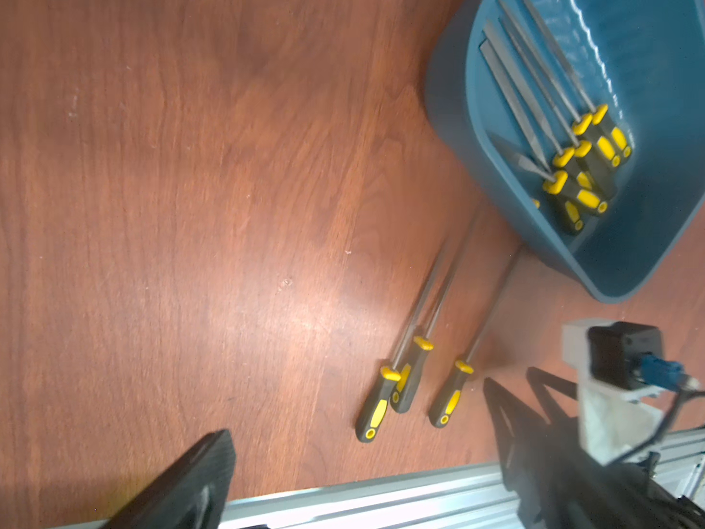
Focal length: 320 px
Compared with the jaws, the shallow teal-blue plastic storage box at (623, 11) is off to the right.
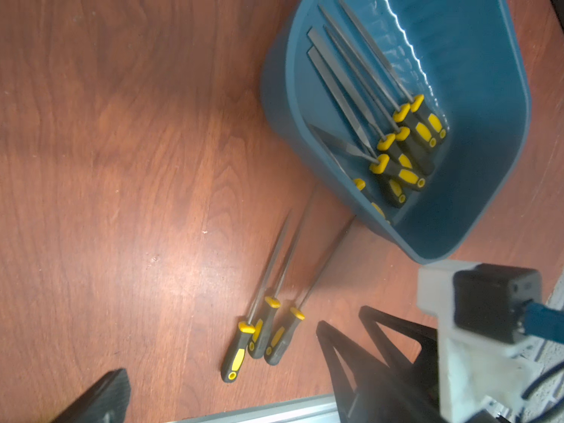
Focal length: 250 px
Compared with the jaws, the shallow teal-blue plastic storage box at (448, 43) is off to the right.
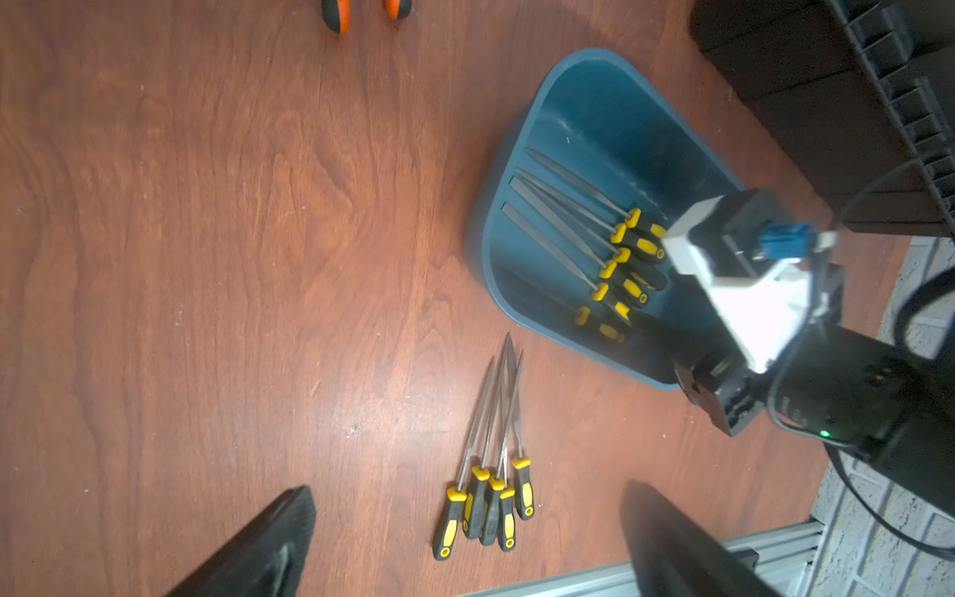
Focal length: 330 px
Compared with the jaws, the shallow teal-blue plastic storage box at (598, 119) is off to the right.
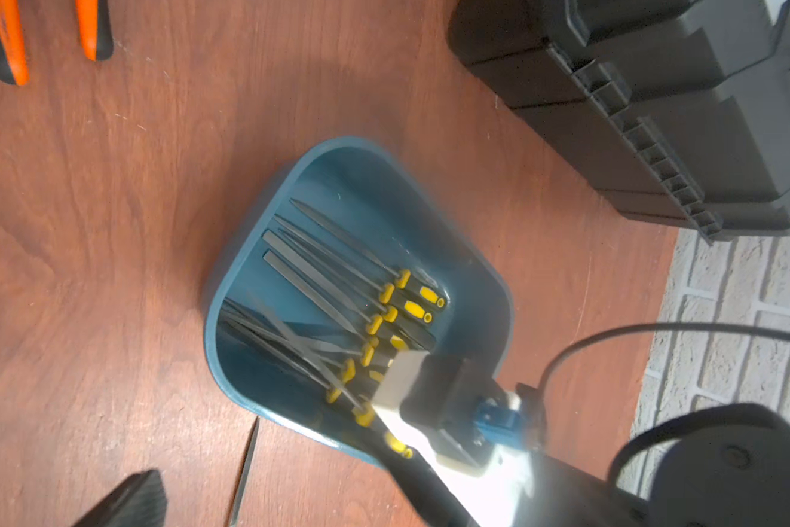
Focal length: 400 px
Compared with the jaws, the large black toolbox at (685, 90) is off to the right.
